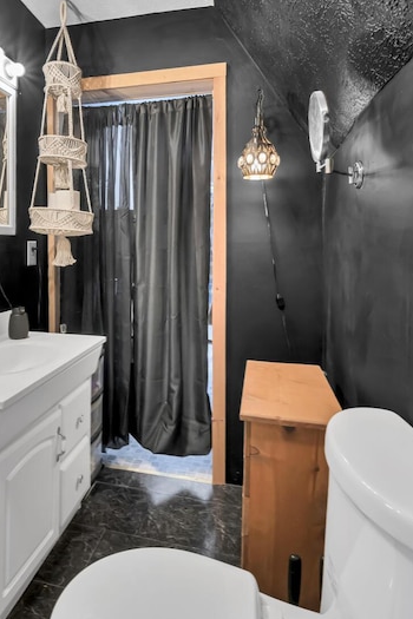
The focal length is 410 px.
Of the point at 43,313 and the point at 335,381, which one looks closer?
the point at 335,381

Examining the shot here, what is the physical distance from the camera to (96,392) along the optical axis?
83.4 inches

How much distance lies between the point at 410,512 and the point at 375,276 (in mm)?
740

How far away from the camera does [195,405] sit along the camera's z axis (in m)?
2.41

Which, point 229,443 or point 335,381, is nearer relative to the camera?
point 335,381

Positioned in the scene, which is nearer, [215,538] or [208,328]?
[215,538]

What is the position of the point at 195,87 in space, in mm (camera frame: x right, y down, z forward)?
(-68, -1208, 2118)

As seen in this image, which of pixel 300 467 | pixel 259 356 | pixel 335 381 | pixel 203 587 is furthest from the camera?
pixel 259 356

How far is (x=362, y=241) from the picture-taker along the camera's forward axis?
1375 millimetres

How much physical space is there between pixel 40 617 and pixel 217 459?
1056mm

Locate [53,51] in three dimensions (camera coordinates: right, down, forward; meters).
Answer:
(-0.84, -1.43, 2.02)

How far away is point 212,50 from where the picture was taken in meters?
2.03

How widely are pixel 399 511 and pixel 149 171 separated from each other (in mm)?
2024

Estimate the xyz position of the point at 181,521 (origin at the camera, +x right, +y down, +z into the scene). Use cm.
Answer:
(-14, 94, 200)

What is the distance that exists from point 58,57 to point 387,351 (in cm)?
199

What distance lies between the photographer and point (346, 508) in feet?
2.86

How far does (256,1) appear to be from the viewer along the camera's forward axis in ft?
4.84

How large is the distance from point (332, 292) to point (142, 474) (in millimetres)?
1397

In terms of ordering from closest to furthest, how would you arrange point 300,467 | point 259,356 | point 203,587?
point 203,587, point 300,467, point 259,356

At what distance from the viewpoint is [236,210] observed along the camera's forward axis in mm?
2148

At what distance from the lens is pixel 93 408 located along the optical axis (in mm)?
2112

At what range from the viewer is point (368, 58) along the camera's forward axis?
1.09 m

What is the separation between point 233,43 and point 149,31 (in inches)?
18.1
